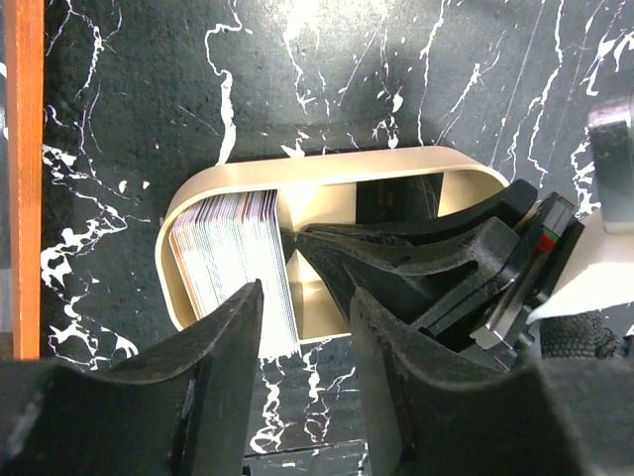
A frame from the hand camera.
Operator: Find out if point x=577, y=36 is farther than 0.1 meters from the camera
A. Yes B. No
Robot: A
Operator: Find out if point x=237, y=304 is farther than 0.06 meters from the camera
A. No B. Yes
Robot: B
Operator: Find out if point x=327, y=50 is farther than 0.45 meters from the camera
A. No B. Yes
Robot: A
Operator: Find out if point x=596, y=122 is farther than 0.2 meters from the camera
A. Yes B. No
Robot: B
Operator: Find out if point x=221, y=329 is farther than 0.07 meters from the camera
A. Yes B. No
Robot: A
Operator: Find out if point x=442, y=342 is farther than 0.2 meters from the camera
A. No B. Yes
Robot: A
